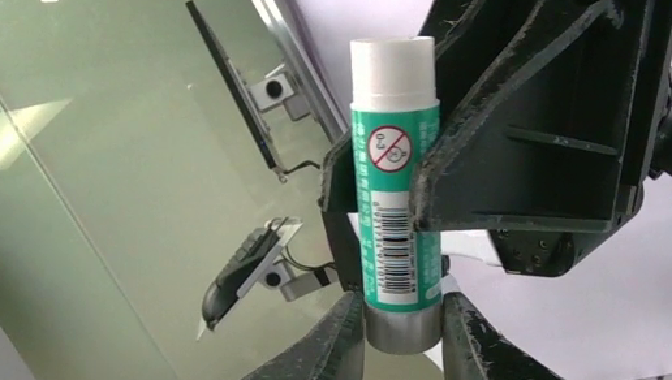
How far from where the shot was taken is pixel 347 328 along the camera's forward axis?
0.366 feet

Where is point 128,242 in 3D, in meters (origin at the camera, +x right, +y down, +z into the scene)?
(-0.493, 0.130, 1.402)

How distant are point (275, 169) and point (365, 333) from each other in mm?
539

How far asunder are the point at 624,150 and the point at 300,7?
0.66 m

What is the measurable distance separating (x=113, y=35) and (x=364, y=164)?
1208mm

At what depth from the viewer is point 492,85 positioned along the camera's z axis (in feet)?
0.44

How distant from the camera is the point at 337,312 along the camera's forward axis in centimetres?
12.2

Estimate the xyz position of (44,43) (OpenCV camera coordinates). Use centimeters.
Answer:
(-62.2, -31.2, 131.7)

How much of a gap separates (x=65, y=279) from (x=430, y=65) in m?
1.67

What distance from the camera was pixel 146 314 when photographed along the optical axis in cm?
146.3

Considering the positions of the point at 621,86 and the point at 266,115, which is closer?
the point at 621,86

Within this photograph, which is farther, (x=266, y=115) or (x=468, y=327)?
(x=266, y=115)

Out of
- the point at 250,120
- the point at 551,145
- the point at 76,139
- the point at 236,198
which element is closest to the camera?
the point at 551,145

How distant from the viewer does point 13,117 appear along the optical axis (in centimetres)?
147.3

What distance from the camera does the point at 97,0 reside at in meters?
1.20

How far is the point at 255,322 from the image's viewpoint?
1.27 meters

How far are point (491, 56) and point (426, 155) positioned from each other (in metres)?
0.06

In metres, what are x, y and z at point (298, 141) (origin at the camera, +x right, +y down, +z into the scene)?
(-0.051, -0.069, 0.831)

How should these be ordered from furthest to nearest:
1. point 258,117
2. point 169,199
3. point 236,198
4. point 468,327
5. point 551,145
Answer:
point 169,199 → point 236,198 → point 258,117 → point 551,145 → point 468,327

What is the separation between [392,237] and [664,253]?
0.63 m

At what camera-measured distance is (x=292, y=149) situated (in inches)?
33.20

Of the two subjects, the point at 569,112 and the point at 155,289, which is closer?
the point at 569,112

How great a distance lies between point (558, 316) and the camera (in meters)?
0.72
